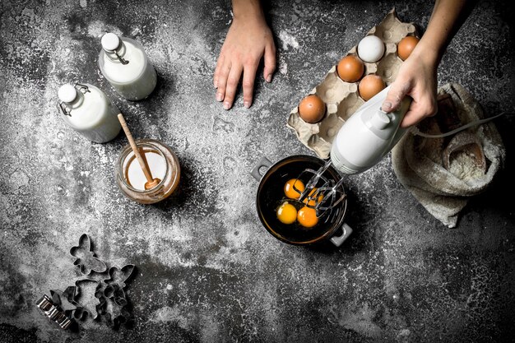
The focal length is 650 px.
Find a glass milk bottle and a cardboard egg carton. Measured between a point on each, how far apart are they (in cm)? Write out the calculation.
Glass milk bottle: pixel (127, 67), depth ≈ 109.2 cm
Cardboard egg carton: pixel (349, 92), depth ≈ 113.6 cm
Offset across the image ≈ 38.1 cm
Depth offset = 113.6 − 109.2 = 4.4 cm
Distance = √(offset across the image² + depth offset²) = √(38.1² + 4.4²) = 38.4 cm
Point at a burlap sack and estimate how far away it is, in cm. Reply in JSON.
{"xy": [451, 154], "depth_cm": 114.2}
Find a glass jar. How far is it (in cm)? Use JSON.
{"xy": [156, 169], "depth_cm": 113.0}
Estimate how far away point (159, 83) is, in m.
1.174
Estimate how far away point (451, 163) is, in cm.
113.9
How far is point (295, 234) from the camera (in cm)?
111.5
